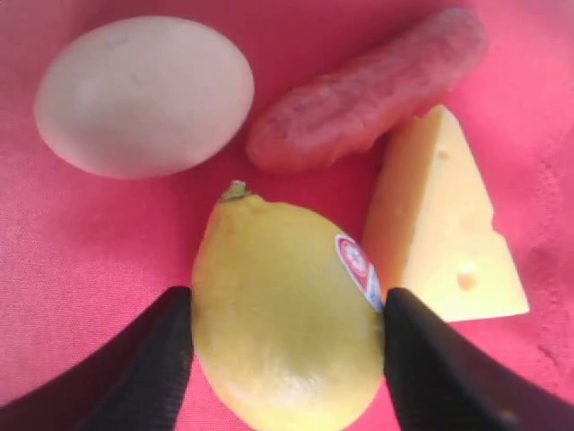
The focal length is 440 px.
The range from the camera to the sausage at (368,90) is 13.6 cm.
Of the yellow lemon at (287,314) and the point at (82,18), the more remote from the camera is the point at (82,18).
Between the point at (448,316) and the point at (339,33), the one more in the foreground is the point at (448,316).
